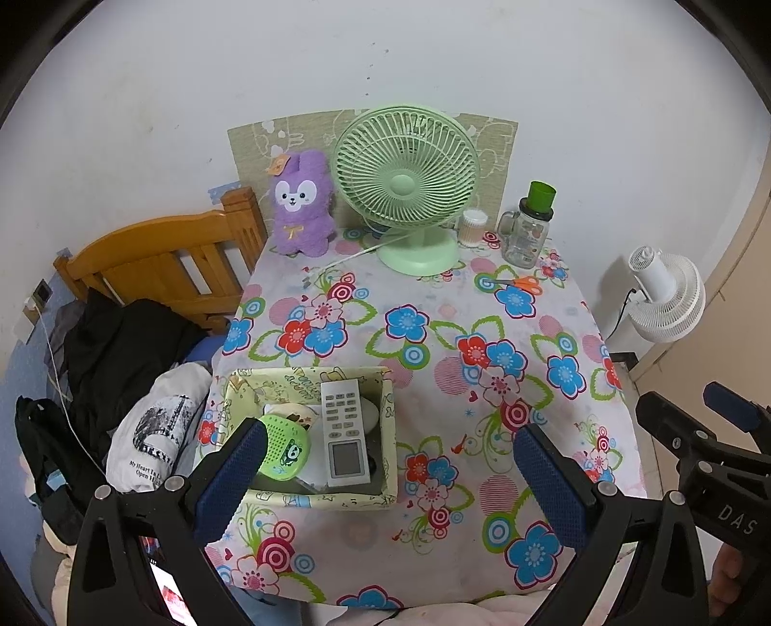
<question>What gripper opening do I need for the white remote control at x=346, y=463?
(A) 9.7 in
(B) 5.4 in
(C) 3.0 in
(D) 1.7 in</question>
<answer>D</answer>
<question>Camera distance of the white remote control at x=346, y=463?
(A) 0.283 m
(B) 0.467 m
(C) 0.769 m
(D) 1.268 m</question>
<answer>A</answer>
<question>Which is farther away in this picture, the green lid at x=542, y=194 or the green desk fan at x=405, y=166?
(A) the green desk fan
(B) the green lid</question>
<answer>B</answer>
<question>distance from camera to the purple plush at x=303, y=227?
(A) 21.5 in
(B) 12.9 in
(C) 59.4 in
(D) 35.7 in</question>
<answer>A</answer>
